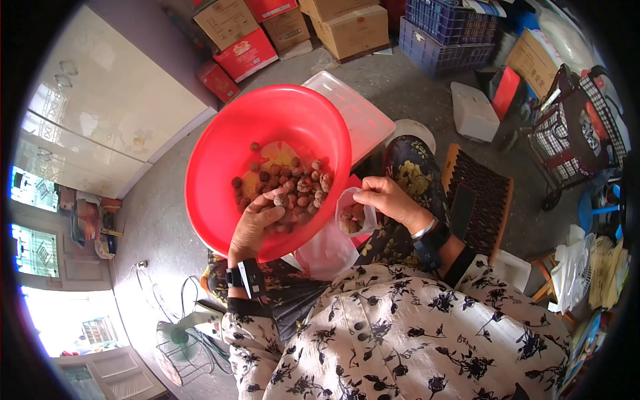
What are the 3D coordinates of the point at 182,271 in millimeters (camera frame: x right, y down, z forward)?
(-945, 453, 1068)

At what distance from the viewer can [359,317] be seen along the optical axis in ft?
0.867

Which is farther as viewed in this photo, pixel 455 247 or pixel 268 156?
pixel 268 156

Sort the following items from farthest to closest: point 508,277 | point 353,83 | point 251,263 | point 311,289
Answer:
point 353,83 → point 508,277 → point 311,289 → point 251,263

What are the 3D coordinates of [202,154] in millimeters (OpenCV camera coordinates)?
(-385, -154, 553)

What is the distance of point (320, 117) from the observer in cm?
52.4

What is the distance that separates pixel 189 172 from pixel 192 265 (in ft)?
2.696

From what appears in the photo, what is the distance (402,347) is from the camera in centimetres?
18.7

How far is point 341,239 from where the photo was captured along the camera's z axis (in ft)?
1.778

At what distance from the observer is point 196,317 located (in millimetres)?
879

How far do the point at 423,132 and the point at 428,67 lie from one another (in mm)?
505

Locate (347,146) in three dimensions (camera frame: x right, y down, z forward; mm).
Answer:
(49, -122, 431)

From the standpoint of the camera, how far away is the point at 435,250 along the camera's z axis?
33.0cm

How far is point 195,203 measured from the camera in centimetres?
51.4

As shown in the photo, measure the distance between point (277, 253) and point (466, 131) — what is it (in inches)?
37.06

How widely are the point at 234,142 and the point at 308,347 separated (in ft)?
2.026

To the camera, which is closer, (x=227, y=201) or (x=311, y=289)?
(x=311, y=289)

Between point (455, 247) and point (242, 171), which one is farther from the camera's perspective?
point (242, 171)

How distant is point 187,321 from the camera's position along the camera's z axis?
786 millimetres

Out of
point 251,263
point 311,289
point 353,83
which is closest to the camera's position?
point 251,263

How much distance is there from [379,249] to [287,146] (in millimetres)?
431

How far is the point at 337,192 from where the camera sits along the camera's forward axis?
411mm

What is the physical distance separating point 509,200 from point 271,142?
0.834 m
